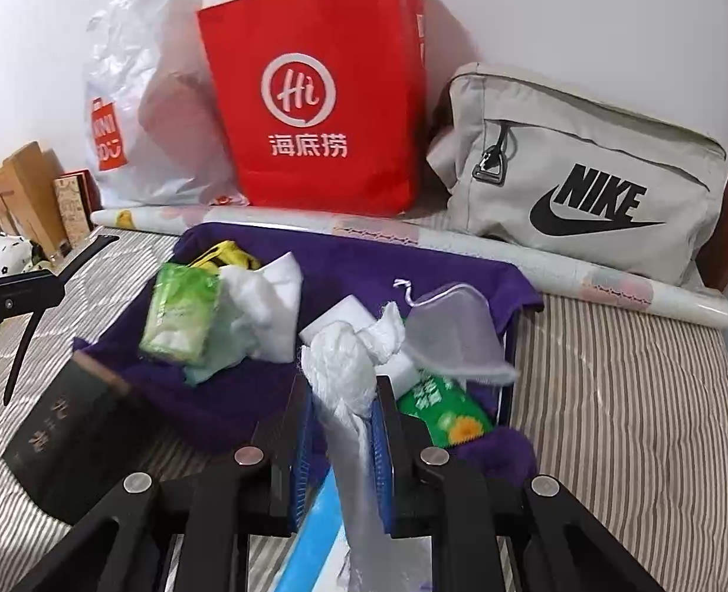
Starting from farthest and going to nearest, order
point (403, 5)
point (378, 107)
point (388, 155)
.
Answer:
point (388, 155) > point (378, 107) > point (403, 5)

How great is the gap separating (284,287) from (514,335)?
18.7 cm

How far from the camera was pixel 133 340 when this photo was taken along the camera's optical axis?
28.1cm

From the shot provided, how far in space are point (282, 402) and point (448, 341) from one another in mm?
127

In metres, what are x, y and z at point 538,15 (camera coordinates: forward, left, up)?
(0.291, -0.211, 0.324)

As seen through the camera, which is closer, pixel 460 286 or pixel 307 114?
pixel 460 286

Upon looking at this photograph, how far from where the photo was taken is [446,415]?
0.715 feet

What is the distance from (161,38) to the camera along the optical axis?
29.7cm

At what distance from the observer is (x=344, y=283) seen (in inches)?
13.41

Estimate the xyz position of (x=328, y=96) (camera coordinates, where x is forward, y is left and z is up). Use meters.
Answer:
(0.328, 0.034, 0.203)

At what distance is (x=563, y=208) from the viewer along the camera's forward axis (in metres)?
0.295

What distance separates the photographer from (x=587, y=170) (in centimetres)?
27.4

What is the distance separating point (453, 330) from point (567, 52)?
366 mm

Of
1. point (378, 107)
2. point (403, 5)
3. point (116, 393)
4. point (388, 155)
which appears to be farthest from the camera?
point (388, 155)

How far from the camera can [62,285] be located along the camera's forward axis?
6.16 inches

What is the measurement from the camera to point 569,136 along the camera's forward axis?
0.901ft

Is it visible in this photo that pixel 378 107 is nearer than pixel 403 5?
No

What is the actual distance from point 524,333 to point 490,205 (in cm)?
12.6

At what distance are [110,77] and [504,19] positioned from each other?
489 mm

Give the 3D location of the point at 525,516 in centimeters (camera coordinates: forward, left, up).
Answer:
(6.2, -3.5, -4.7)

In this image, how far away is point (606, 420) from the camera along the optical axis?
229 millimetres

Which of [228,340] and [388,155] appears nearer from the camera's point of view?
[228,340]

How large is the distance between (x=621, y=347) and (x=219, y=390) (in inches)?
13.97
